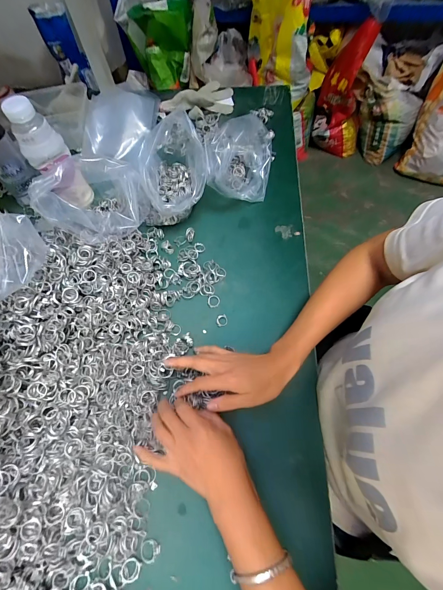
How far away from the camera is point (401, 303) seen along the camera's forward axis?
0.256 meters

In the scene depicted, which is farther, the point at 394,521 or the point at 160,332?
the point at 160,332

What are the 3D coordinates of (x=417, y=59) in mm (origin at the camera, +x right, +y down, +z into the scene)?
(1052, -1268, 1508)

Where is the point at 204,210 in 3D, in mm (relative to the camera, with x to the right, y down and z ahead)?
(-34, -166, 554)

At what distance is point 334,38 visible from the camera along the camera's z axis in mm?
1417

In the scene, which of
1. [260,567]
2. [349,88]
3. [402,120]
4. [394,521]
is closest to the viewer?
[394,521]

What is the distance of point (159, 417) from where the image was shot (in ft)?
1.101

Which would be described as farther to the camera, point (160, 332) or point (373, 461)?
point (160, 332)

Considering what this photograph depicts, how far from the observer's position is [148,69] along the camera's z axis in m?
1.496

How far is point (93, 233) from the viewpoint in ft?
1.472

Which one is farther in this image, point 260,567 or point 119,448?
point 119,448

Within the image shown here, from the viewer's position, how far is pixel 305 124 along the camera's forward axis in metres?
1.587

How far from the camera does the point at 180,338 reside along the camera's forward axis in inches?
17.21

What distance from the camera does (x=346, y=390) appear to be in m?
0.273

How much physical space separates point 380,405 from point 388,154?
5.996ft

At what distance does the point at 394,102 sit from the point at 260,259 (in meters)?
1.545

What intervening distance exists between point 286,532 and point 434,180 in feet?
5.899

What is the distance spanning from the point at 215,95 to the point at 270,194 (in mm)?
368

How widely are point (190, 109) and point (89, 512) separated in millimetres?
797

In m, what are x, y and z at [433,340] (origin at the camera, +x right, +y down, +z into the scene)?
(0.163, 0.035, 0.216)

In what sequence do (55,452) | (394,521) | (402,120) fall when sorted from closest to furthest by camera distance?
(394,521) < (55,452) < (402,120)

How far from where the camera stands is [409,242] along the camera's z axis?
311 mm

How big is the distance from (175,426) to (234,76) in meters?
1.659
